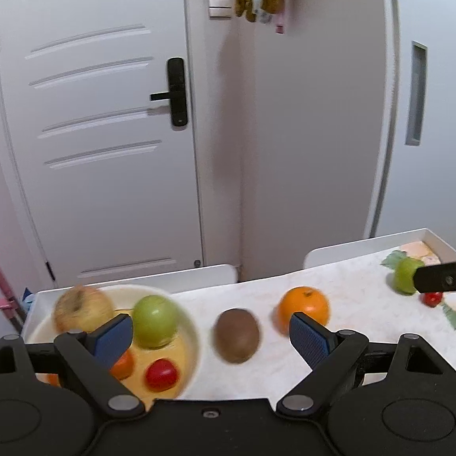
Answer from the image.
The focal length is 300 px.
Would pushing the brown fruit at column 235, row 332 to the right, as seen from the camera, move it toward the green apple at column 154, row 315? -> no
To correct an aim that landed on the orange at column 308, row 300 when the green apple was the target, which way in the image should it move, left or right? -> left
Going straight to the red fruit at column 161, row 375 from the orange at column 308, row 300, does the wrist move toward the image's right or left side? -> left
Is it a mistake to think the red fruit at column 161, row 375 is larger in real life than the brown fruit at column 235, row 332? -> yes
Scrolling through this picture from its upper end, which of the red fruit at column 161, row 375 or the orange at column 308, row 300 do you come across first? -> the orange
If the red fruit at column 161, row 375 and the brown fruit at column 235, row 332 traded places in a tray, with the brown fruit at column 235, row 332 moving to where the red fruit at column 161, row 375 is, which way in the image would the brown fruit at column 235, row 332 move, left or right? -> left
